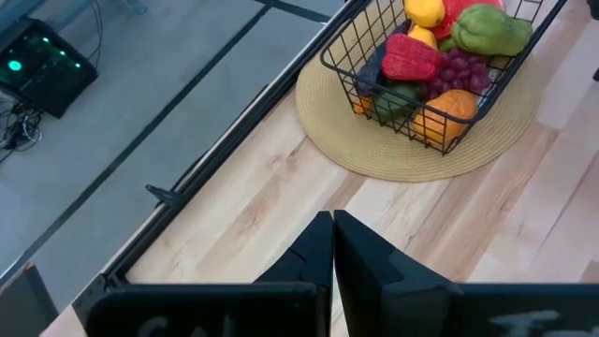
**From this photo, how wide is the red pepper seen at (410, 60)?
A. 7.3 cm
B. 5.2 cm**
A

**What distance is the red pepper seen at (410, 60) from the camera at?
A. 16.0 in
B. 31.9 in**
A

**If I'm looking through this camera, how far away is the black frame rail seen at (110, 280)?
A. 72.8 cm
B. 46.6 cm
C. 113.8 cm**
B

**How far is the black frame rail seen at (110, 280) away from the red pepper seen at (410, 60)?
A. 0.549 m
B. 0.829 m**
A

